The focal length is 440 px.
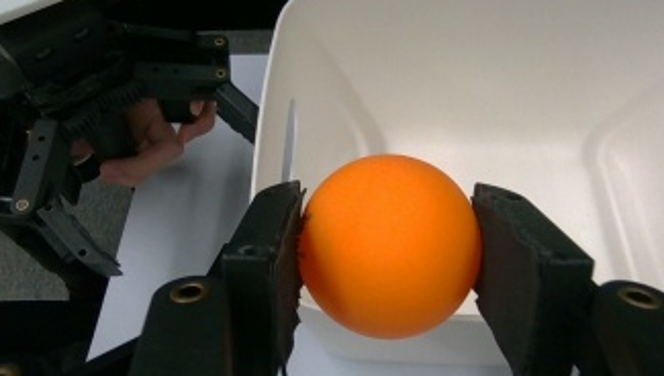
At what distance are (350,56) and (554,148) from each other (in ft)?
0.594

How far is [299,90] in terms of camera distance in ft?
0.832

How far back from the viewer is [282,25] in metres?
0.220

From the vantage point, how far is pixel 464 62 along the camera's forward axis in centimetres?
28.4

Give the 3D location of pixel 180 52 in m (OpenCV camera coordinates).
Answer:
(-0.082, -0.074, 0.243)

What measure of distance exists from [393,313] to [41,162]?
7.49 inches

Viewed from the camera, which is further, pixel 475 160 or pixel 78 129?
pixel 475 160

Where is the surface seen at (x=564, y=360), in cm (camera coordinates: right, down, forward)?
(3.9, 2.9, 7.3)

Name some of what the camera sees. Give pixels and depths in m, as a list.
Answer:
- bin (562, 92): 0.305 m
- orange ball (387, 244): 0.084 m

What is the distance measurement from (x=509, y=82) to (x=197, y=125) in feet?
0.685

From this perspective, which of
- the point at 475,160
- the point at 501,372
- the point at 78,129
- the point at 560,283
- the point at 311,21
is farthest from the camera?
the point at 475,160

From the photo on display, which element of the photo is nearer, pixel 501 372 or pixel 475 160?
pixel 501 372

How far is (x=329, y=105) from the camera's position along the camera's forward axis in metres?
0.297

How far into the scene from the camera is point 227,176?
0.348 meters

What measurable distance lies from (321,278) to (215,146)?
293 mm

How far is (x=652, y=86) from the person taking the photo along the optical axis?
0.291 metres

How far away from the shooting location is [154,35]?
0.236 metres

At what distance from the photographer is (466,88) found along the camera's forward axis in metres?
0.305
